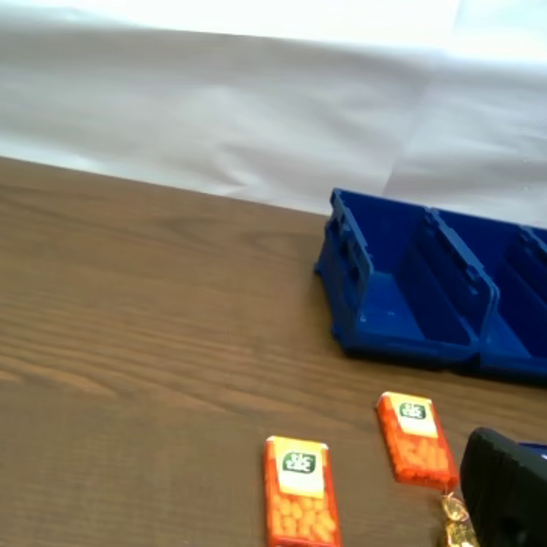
* **finger alignment to the orange box at [301, 500] (cm):** 4.1 to the right / 15.8 down
* **the blue three-compartment tray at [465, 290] lateral side relative to the gripper:** right
